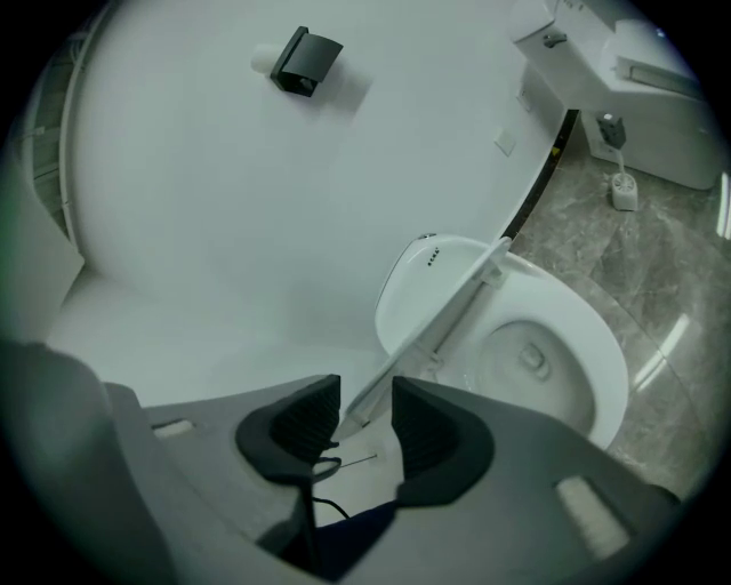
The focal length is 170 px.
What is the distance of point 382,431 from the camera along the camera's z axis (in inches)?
28.48

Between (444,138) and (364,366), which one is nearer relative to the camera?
(444,138)

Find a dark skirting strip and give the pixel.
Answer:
(541, 179)

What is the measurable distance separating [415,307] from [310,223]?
46.2 cm

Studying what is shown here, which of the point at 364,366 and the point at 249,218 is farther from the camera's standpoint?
the point at 364,366

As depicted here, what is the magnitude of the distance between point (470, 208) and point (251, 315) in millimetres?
1147

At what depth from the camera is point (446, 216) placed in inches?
24.19

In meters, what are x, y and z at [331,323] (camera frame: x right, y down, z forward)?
(-0.184, 0.170, 0.897)

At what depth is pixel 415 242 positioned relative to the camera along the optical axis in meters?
0.436

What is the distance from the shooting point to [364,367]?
1003 mm

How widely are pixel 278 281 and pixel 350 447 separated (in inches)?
32.03

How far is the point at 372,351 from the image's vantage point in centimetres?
109.7

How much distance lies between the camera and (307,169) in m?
0.471

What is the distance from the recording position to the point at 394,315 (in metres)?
0.479

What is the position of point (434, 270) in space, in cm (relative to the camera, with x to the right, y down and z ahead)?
(17.6, -5.6, 42.4)

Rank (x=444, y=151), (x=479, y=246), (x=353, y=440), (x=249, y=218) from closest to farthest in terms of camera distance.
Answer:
1. (x=479, y=246)
2. (x=444, y=151)
3. (x=249, y=218)
4. (x=353, y=440)

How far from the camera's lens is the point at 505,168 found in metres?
0.495

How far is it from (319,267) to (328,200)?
0.271 metres
